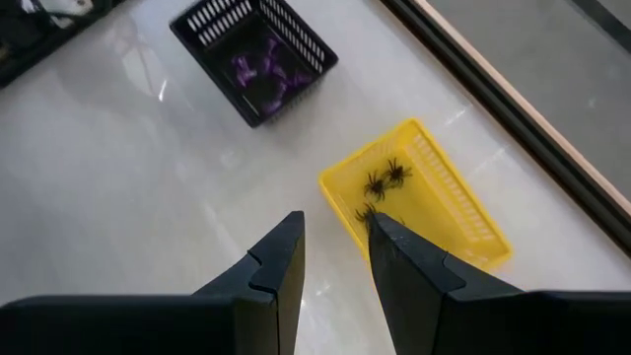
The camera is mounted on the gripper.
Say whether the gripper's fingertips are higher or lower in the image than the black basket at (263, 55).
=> lower
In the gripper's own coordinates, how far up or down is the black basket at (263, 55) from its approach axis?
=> 5.7 cm up
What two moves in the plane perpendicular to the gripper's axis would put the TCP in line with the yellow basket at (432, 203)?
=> 11.6 cm to the right, 8.9 cm down
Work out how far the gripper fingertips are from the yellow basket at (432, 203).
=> 25.6 cm
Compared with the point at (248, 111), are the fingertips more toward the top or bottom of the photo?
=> bottom
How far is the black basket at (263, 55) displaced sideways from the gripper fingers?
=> 6.9 cm to the left
